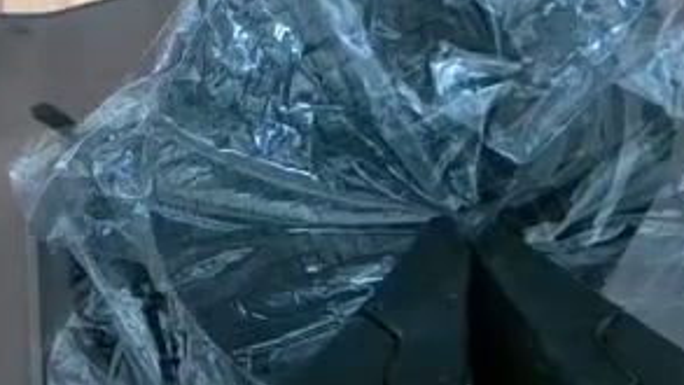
the spot at pixel (131, 192) range from camera:
122mm
greater camera distance (the spot at pixel (496, 194), the spot at pixel (598, 318)):
the spot at pixel (496, 194)
d(the spot at pixel (479, 92), the spot at pixel (491, 201)):
16mm
the spot at pixel (313, 323) distance from viewpoint:
115mm
the spot at pixel (157, 157) depth (from camera):
122mm
